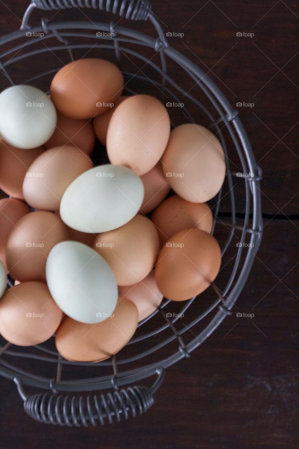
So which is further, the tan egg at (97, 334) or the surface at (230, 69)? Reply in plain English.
In this photo, of the tan egg at (97, 334) and the surface at (230, 69), the more distant one is the surface at (230, 69).
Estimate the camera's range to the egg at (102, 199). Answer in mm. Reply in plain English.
From the viewpoint of this photo, the egg at (102, 199) is 374 mm away.
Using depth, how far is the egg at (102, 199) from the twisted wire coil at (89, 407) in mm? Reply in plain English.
A string stretched from the egg at (102, 199) to the twisted wire coil at (89, 407) would measure 132 mm.
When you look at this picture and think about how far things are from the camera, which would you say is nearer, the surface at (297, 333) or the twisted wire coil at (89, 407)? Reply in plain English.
Between the surface at (297, 333) and the twisted wire coil at (89, 407), the lens is nearest to the twisted wire coil at (89, 407).
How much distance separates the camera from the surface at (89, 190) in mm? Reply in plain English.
The z-distance from the camera to the surface at (89, 190) is 375 mm.
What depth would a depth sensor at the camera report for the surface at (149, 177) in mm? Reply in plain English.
From the lens, the surface at (149, 177) is about 416 mm away.
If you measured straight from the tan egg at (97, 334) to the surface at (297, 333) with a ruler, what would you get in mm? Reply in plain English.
The distance separating the tan egg at (97, 334) and the surface at (297, 333) is roughly 176 mm.
